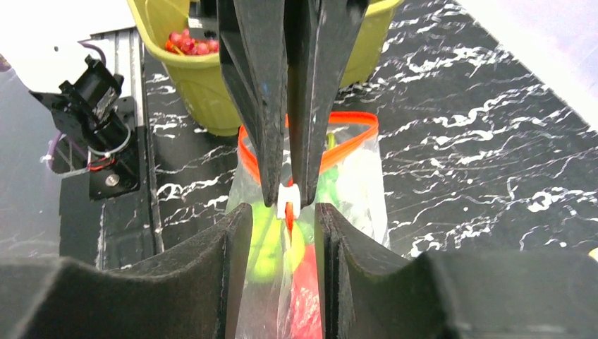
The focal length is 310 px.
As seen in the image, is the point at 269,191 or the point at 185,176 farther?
the point at 185,176

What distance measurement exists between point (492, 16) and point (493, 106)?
0.855 feet

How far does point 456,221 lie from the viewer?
1.372 feet

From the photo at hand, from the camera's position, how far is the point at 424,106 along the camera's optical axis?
530 mm

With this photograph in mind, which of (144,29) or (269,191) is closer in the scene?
(269,191)

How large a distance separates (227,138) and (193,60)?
0.561ft

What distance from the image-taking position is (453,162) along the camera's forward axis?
1.538 ft

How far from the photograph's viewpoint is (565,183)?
44.8 centimetres

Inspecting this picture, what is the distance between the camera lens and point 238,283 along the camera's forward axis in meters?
0.119

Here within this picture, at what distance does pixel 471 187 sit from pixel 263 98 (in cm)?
43.0

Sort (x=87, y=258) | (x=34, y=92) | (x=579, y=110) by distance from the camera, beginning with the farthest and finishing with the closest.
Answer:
(x=579, y=110), (x=87, y=258), (x=34, y=92)

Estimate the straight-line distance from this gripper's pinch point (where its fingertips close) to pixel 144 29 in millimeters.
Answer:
342

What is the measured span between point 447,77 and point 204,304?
0.613 metres

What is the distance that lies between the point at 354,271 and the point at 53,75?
419 millimetres

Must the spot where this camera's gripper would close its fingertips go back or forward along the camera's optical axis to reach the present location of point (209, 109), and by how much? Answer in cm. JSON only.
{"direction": "forward", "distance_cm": 28.4}

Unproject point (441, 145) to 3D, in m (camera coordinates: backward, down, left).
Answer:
(-0.486, -0.044, -0.227)

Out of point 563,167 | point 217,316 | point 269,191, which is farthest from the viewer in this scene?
point 563,167

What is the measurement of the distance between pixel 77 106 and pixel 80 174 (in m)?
0.139

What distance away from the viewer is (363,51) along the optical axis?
46.9cm

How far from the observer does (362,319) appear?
0.064 metres

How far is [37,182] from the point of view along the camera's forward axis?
45.7 cm

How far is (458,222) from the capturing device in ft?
1.369

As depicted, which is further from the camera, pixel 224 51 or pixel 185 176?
pixel 185 176

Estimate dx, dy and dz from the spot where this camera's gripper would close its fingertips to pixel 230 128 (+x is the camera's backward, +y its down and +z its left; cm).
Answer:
(-32.6, -8.6, 9.8)

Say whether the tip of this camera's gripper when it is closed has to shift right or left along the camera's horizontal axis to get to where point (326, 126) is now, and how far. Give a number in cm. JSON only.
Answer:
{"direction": "right", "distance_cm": 1.9}

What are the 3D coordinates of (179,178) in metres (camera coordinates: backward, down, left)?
(-0.458, 0.009, 0.180)

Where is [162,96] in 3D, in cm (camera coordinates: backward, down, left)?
(-54.8, -13.7, 24.6)
